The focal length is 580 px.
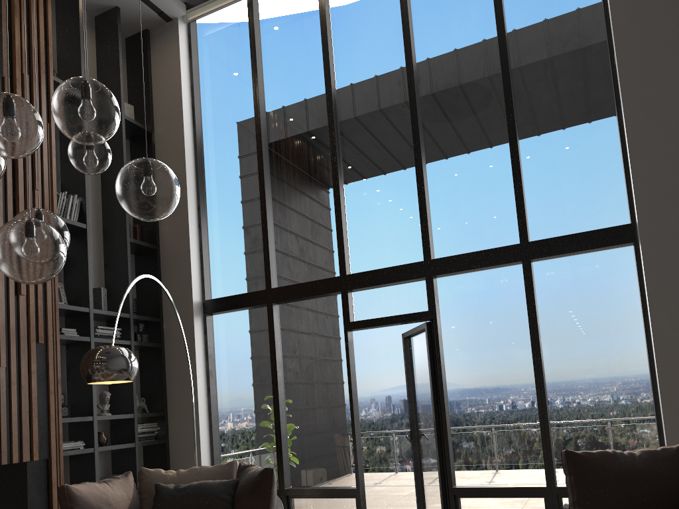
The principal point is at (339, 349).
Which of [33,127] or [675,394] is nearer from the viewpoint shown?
[33,127]

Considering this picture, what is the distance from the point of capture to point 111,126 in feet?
6.53

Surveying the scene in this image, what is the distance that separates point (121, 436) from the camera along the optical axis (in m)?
5.93

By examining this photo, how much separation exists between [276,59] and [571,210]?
356 cm

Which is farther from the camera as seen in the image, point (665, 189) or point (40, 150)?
point (40, 150)

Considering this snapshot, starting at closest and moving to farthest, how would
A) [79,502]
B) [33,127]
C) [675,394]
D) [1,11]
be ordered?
[33,127] < [79,502] < [675,394] < [1,11]

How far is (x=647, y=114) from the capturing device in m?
4.45

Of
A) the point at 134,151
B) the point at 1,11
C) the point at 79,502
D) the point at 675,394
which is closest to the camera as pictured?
the point at 79,502

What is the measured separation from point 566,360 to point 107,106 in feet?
13.3

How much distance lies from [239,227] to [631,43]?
3.99 meters

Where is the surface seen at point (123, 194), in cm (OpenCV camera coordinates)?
(-79, -57, 214)

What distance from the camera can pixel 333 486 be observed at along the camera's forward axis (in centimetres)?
570

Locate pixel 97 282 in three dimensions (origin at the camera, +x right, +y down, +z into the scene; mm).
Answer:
(-2524, -699, 6060)

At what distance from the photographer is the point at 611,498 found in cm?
332

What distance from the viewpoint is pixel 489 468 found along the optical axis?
16.6 ft

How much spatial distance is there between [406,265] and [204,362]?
2454 mm

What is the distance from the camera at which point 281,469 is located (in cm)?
584

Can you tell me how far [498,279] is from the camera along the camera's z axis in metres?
5.13

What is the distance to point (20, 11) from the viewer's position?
5003 mm

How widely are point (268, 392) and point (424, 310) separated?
1.86 m

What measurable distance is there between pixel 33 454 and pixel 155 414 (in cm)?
160

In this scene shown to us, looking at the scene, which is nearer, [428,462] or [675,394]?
[675,394]

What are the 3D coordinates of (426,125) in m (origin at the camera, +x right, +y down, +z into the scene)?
(0.82, -2.12, 5.50)
